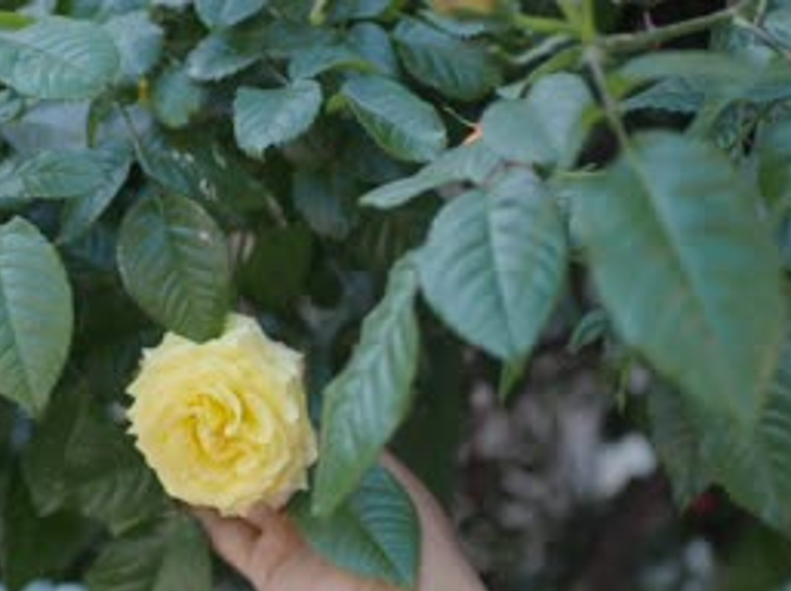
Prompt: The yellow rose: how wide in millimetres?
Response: 68

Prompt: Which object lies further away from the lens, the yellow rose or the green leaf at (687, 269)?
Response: yellow rose

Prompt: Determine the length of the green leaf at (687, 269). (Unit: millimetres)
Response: 80

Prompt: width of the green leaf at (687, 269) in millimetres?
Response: 48

